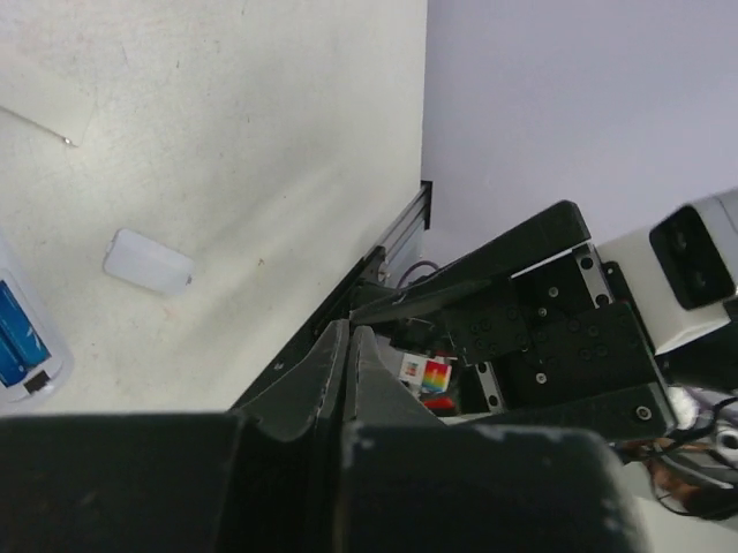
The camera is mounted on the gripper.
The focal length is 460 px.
Prompt: In this image, which is closer: the spot at pixel 691,349 or the spot at pixel 235,171?
(A) the spot at pixel 235,171
(B) the spot at pixel 691,349
Response: (B) the spot at pixel 691,349

Prompt: The spot at pixel 649,218 is less than 300 millimeters from camera, true?
(A) No
(B) Yes
Response: (A) No

Prompt: What is the Euclidean distance between the spot at pixel 616,422 and the spot at pixel 710,235?
(A) 46 millimeters
(B) 25 millimeters
(C) 86 millimeters
(D) 161 millimeters
Response: (C) 86 millimeters

Prompt: Estimate depth: the spot at pixel 563,161.
(A) 381 millimeters
(B) 215 millimeters
(C) 673 millimeters
Response: (C) 673 millimeters

Prompt: Depth reading at the spot at pixel 132,365?
(A) 282 millimeters
(B) 169 millimeters
(C) 472 millimeters
(D) 789 millimeters
Response: (A) 282 millimeters

Prompt: I need to know: is the spot at pixel 710,235 over 90 millimeters from the camera?
(A) Yes
(B) No
Response: (A) Yes

Prompt: depth of the spot at pixel 616,422
(A) 577 millimeters
(B) 197 millimeters
(C) 986 millimeters
(D) 337 millimeters
Response: (B) 197 millimeters

